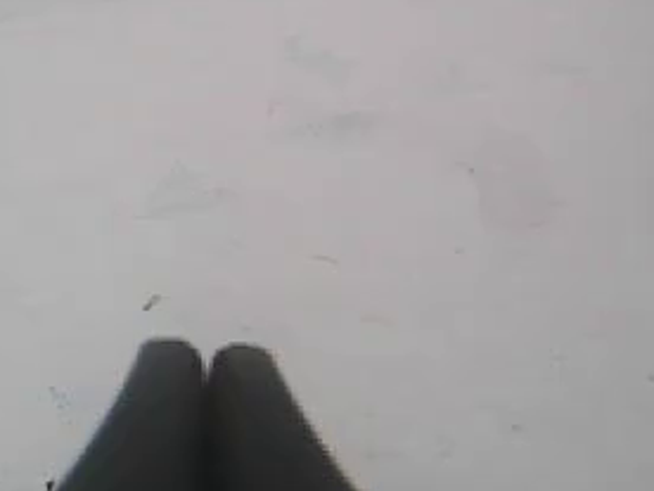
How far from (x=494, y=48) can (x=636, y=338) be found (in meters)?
0.15

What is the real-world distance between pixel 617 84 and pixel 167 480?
0.39 meters

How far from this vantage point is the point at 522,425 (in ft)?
1.08

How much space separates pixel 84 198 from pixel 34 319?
2.33 inches

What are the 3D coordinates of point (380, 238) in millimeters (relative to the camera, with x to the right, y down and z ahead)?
(17, -3, 385)

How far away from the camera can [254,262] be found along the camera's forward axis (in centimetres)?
37.6

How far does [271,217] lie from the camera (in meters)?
0.40

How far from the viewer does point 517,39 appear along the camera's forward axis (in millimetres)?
467

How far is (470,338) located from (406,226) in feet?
0.17

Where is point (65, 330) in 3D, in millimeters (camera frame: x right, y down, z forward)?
(-80, 26, 358)

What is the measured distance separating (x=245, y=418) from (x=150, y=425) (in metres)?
0.02

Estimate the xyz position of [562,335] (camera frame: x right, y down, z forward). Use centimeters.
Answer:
(6.7, 2.5, 35.1)

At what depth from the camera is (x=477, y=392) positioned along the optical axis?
0.34 metres

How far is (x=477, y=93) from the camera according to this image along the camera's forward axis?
44.1 cm

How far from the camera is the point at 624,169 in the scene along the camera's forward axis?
40.5cm

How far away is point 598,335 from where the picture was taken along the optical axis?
35.1 cm

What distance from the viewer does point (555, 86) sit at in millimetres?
443

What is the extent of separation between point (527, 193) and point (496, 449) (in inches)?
4.16
